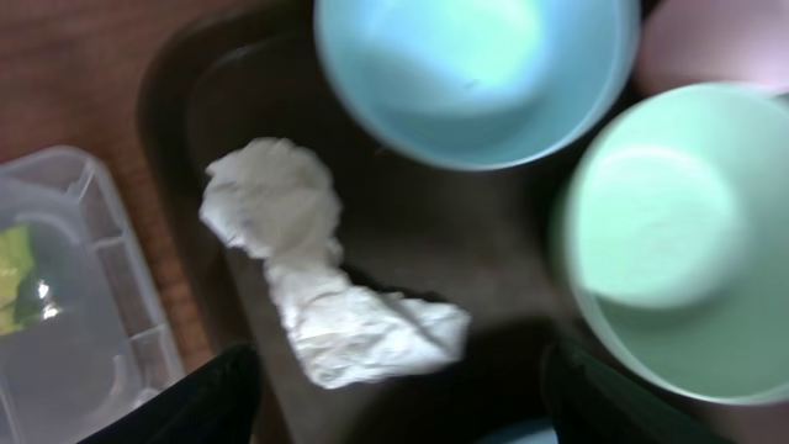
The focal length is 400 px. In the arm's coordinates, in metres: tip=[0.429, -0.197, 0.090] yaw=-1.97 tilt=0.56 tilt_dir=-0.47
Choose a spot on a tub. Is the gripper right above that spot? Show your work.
Tub: at (62, 307)
Going straight down, the gripper lands at: (387, 319)
Gap right in the image ≈ -0.148 m
Gap up in the image ≈ 0.003 m
Image right, in the arm's axes = (cos(yaw), sin(yaw)) = (cos(-1.97), sin(-1.97)) = (-0.389, -0.921)
Image up, in the arm's axes = (-sin(yaw), cos(yaw)) = (0.921, -0.389)
Move = gap right × image right + gap up × image up = -0.148 × (-0.389, -0.921) + 0.003 × (0.921, -0.389) = (0.060, 0.135) m
New position = tip + move = (0.429, -0.197) + (0.060, 0.135) = (0.489, -0.062) m
Distance to move = √(0.060² + 0.135²) = 0.148 m
Lined up (within 0.02 m)? 0.148 ≥ 0.02, so no
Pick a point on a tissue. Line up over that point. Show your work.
Tissue: at (308, 267)
Going straight down, the gripper lands at: (387, 319)
Gap right in the image ≈ -0.033 m
Gap up in the image ≈ 0.022 m
Image right, in the arm's axes = (cos(yaw), sin(yaw)) = (cos(-1.97), sin(-1.97)) = (-0.389, -0.921)
Image up, in the arm's axes = (-sin(yaw), cos(yaw)) = (0.921, -0.389)
Move = gap right × image right + gap up × image up = -0.033 × (-0.389, -0.921) + 0.022 × (0.921, -0.389) = (0.033, 0.022) m
New position = tip + move = (0.429, -0.197) + (0.033, 0.022) = (0.462, -0.175) m
Distance to move = √(0.033² + 0.022²) = 0.040 m
Lined up already (within 0.02 m)? 0.040 ≥ 0.02, so no
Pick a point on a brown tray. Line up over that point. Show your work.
Brown tray: at (173, 111)
Going straight down, the gripper lands at: (387, 319)
Gap right in the image ≈ -0.104 m
Gap up in the image ≈ 0.096 m
Image right, in the arm's axes = (cos(yaw), sin(yaw)) = (cos(-1.97), sin(-1.97)) = (-0.389, -0.921)
Image up, in the arm's axes = (-sin(yaw), cos(yaw)) = (0.921, -0.389)
Move = gap right × image right + gap up × image up = -0.104 × (-0.389, -0.921) + 0.096 × (0.921, -0.389) = (0.129, 0.058) m
New position = tip + move = (0.429, -0.197) + (0.129, 0.058) = (0.558, -0.139) m
Distance to move = √(0.129² + 0.058²) = 0.141 m
Lined up already (within 0.02 m)? 0.141 ≥ 0.02, so no
